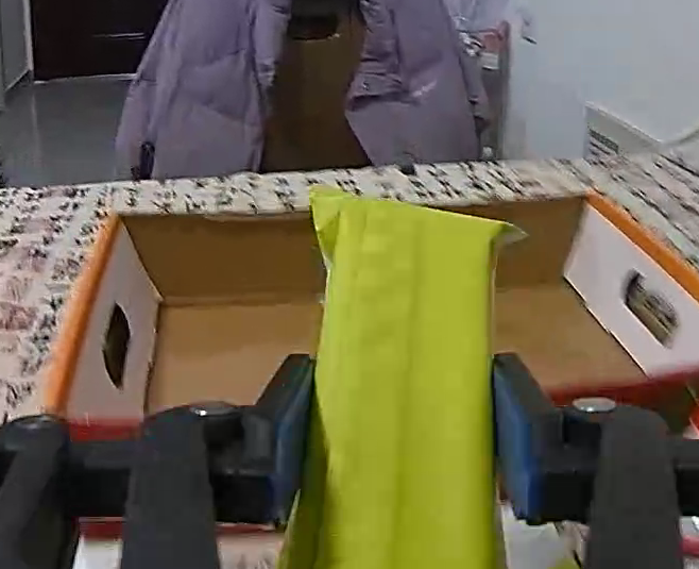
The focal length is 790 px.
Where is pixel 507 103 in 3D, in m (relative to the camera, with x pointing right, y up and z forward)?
(0.452, 0.515, 2.213)

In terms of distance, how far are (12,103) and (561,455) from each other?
4468 mm

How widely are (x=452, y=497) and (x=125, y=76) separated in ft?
15.924

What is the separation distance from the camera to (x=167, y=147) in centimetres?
127.4

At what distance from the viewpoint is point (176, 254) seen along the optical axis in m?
0.519

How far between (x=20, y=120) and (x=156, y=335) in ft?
11.974

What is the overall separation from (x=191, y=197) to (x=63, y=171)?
100.70 inches

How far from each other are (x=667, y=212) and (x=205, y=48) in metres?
0.829

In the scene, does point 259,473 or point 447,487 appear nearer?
point 259,473

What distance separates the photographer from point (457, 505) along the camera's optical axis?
12.6 cm

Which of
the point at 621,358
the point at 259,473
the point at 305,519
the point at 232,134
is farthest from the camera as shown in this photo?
the point at 232,134

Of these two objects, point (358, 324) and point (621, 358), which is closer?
point (358, 324)

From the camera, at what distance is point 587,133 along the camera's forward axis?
1.742m

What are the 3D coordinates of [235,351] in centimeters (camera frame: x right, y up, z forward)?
(-7.0, -4.2, 48.6)

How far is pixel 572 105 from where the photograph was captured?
183.2cm

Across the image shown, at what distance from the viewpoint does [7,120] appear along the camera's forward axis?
3680 mm

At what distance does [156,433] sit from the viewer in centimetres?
9.7

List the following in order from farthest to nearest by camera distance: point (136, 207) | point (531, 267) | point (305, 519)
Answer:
point (136, 207)
point (531, 267)
point (305, 519)

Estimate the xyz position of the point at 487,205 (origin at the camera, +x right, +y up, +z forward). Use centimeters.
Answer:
(9.3, 5.3, 53.5)

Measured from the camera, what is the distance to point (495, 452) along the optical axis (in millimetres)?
133

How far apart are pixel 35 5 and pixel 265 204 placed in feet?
14.317

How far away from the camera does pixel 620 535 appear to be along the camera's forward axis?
7.3 centimetres

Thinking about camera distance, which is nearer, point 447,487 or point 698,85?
point 447,487
